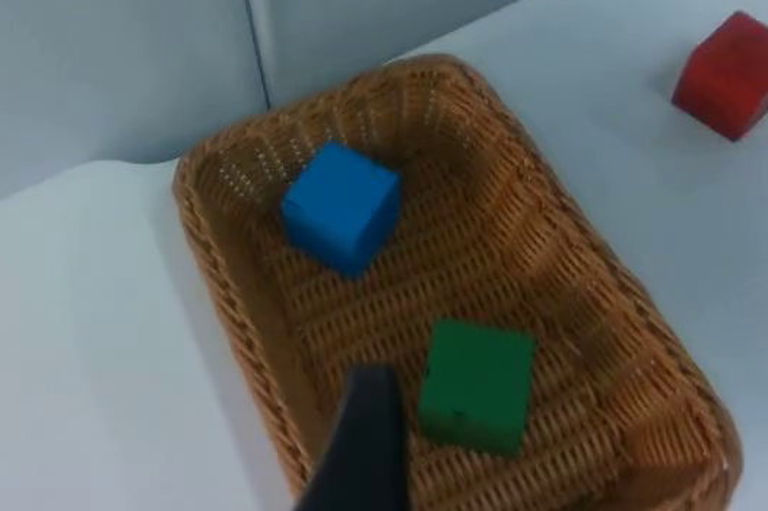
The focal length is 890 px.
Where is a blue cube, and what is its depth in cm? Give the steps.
Pixel: (340, 208)
Edges: (313, 257), (369, 158)
Size in the image = √((369 − 313)² + (257 − 158)²) = 114 px
Physical size ≈ 6.8 cm
Distance = focal length × physical size ÷ size in the image = 890 × 6.8 ÷ 114 = 53.1 cm
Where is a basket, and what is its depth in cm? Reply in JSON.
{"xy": [215, 278], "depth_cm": 47.5}
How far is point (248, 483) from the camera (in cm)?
48.0
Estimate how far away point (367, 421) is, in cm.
9.8
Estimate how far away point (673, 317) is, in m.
0.51
